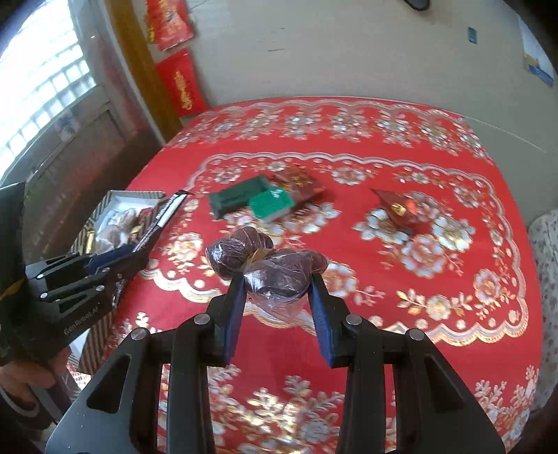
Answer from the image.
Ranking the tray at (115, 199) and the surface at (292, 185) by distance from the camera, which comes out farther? The tray at (115, 199)
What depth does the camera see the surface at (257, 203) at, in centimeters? Roughly 28.1 centimeters
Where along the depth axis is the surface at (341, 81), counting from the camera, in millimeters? Roughly 475 millimeters
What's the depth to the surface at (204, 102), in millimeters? Roughly 629 millimeters
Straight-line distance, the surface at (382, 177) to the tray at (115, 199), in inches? Roughly 21.6 inches
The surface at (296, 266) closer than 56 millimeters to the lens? No
